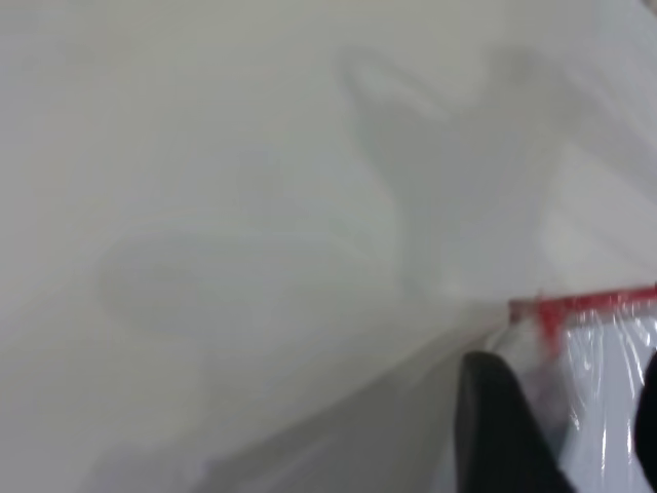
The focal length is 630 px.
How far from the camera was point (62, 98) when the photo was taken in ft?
0.759

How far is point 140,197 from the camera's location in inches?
8.91

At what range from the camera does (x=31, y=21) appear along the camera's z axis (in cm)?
24.0

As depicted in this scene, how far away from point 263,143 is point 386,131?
6.2 centimetres

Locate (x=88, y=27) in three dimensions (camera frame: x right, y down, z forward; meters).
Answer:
(-0.098, -0.090, 0.251)

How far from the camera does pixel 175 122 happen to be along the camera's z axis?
0.817 feet

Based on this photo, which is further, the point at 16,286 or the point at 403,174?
the point at 403,174

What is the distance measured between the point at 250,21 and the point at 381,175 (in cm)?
9.4

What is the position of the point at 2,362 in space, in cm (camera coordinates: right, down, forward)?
(-9.3, 3.0, 17.7)

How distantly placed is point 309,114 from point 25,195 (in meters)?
0.122

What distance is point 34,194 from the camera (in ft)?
0.679

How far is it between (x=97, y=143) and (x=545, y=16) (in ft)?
0.836

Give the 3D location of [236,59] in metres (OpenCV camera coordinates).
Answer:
(-0.043, -0.085, 0.275)

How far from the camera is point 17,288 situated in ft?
0.621

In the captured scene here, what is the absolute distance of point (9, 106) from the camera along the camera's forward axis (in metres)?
0.218

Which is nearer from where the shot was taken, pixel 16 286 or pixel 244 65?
pixel 16 286

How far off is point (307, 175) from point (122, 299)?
9.4cm

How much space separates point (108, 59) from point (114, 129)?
34mm

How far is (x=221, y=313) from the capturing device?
8.48 inches

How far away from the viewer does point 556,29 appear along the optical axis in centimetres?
35.2
